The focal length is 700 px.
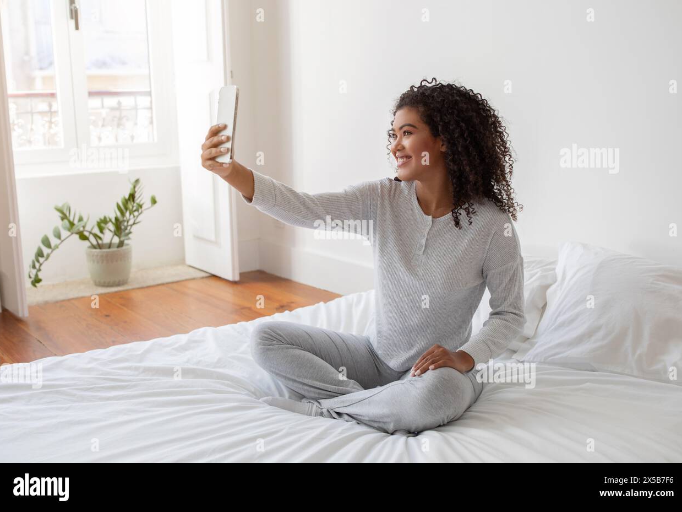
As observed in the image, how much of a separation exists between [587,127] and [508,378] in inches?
41.3

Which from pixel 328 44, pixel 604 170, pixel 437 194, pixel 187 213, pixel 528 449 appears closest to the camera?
pixel 528 449

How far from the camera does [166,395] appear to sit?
5.58 ft

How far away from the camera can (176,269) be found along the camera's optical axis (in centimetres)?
430

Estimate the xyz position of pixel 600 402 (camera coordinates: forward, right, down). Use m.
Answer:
(1.65, 0.61, 0.35)

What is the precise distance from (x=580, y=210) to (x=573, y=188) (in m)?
0.08

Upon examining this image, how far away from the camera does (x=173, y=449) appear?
1.39 m

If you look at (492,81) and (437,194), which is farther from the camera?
(492,81)

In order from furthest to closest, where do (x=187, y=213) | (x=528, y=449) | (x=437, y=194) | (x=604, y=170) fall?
(x=187, y=213) → (x=604, y=170) → (x=437, y=194) → (x=528, y=449)

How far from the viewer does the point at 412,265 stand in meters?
1.79

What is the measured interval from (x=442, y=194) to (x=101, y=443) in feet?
3.30

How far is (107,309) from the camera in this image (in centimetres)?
349

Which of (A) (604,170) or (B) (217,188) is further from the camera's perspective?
(B) (217,188)

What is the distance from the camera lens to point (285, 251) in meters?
4.09

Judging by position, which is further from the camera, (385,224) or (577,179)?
(577,179)

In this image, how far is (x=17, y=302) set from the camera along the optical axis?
3.29 meters

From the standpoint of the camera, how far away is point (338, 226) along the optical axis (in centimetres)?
188

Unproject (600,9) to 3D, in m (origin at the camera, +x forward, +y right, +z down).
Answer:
(2.35, 0.87, -0.83)

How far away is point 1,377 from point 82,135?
107 inches

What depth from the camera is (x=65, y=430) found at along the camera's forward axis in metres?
1.49

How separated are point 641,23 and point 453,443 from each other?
1569 mm

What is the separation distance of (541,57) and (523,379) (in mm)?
1296

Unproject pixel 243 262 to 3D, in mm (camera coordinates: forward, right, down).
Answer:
(4260, -593, 40)
